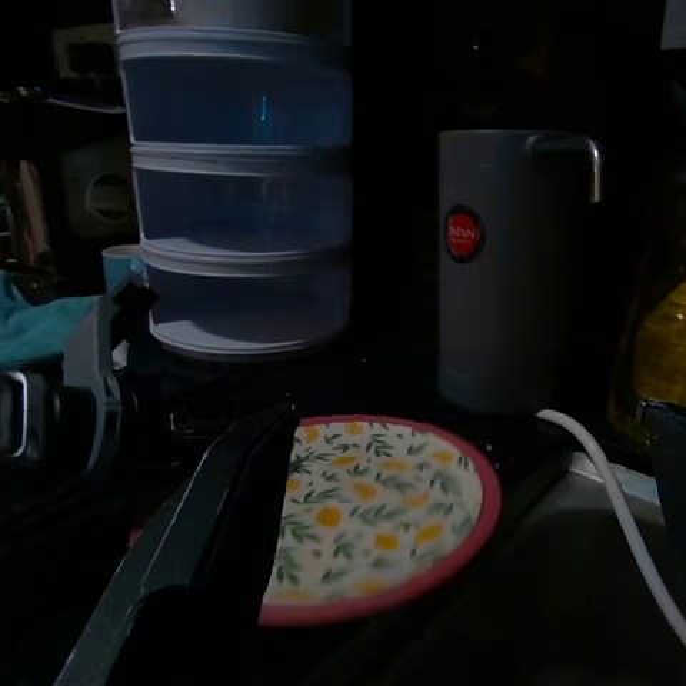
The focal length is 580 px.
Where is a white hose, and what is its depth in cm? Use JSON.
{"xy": [640, 550], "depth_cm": 41.1}
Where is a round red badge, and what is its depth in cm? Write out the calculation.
Pixel: (462, 222)
Opposite edges: (464, 206), (464, 262)
Size in the image = 262 - 206 = 56 px
True size: about 4.4 cm
Distance from the camera = focal length * true size / size in the image = 580 * 4.4 / 56 = 45.6 cm
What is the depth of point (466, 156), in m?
0.455
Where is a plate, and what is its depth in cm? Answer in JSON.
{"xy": [392, 500], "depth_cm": 35.4}
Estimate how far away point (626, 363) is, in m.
0.488
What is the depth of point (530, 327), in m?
0.477
